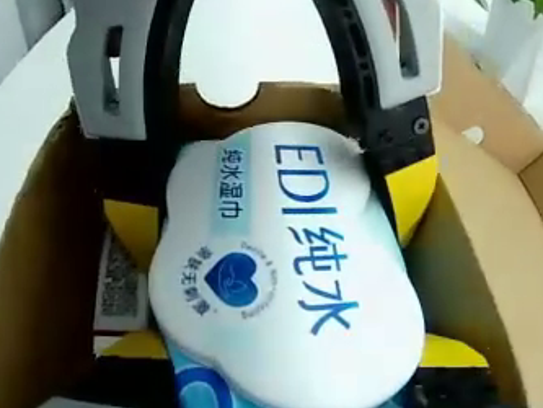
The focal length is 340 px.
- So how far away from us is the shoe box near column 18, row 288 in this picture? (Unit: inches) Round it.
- 4 in
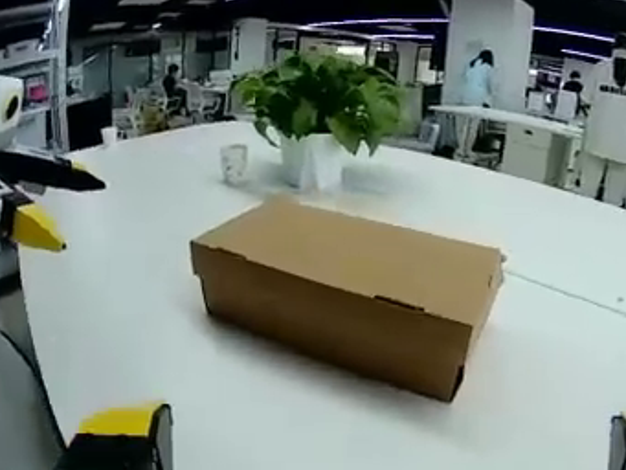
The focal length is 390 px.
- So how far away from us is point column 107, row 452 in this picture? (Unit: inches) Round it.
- 3 in
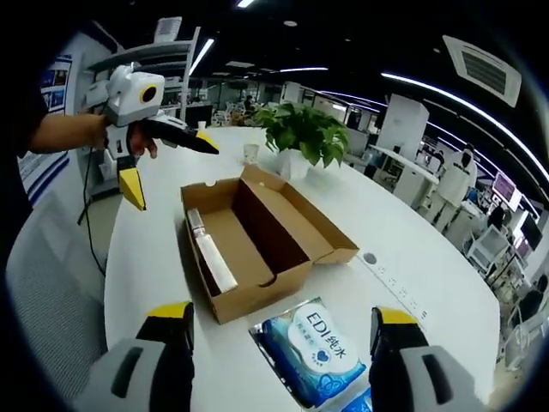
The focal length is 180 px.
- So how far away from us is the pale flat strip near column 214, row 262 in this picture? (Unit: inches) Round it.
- 10 in
